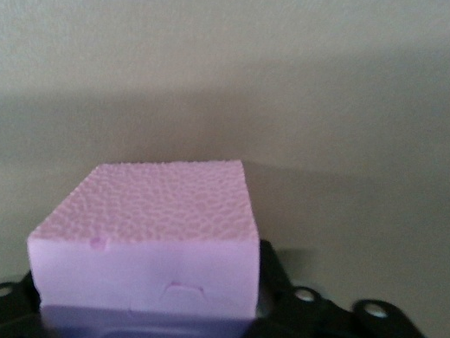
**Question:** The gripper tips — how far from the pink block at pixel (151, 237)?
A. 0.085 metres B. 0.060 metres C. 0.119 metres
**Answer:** A

